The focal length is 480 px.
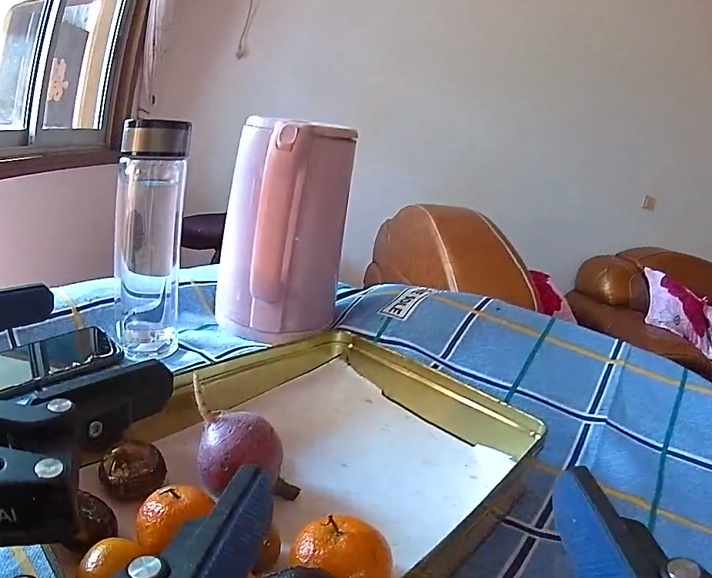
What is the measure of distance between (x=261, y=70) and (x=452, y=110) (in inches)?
41.38

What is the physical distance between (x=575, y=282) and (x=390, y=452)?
264.7 centimetres

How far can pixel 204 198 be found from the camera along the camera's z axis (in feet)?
8.255

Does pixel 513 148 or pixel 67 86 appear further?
pixel 513 148

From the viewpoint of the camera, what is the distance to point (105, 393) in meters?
0.122

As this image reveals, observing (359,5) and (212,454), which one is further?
(359,5)

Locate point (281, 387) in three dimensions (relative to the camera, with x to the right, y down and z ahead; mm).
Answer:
(-59, 76, 363)

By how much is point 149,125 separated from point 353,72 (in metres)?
2.235

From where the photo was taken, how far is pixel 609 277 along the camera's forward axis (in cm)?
233.6

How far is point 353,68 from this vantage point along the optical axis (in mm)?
2340

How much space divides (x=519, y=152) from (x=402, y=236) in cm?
115.6

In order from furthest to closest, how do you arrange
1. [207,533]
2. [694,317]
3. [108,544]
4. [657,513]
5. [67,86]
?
[694,317], [67,86], [657,513], [108,544], [207,533]

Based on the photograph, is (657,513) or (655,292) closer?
(657,513)

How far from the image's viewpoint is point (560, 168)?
2474 millimetres

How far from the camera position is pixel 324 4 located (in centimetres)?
222.5

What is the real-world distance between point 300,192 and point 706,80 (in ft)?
10.719

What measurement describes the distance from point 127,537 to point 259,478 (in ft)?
0.507

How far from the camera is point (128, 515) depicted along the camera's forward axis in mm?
216

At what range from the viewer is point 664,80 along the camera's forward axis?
2.300 m

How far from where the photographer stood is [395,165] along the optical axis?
248.4 cm

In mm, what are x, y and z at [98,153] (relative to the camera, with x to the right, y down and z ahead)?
(-1069, -582, 1697)

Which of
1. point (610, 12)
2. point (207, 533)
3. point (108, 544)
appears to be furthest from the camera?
point (610, 12)

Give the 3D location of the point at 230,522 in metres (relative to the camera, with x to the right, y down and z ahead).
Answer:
(-0.029, 0.050, 0.092)
